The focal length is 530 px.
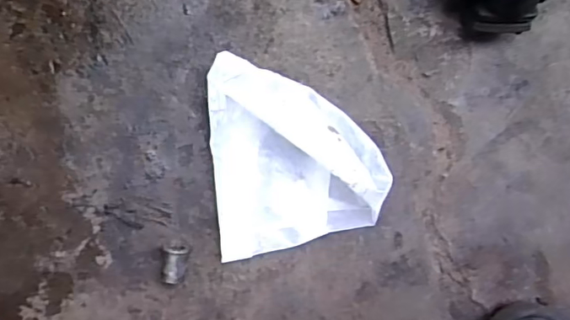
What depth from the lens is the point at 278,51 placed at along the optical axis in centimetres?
47.4

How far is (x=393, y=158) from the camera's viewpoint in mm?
485

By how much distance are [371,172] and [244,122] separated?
11.5 cm

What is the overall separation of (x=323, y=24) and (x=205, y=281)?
25.2 cm

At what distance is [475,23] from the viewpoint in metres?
0.447

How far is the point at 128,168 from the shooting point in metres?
0.469

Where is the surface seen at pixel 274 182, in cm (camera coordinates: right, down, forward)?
(-0.9, 1.9, 46.0)

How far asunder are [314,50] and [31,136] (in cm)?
25.7

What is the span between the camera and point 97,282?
469mm

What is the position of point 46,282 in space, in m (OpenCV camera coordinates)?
(-0.207, 0.107, 0.464)

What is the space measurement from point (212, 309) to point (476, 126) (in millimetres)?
292

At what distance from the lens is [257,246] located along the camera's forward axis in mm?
456

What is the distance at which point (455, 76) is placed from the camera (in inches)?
19.15

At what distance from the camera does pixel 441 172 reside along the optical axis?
1.603 ft

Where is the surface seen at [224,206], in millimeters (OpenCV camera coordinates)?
(-51, 40, 452)

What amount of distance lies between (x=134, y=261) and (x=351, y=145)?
215 mm

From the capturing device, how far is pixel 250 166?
0.457m

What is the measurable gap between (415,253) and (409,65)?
17.2cm
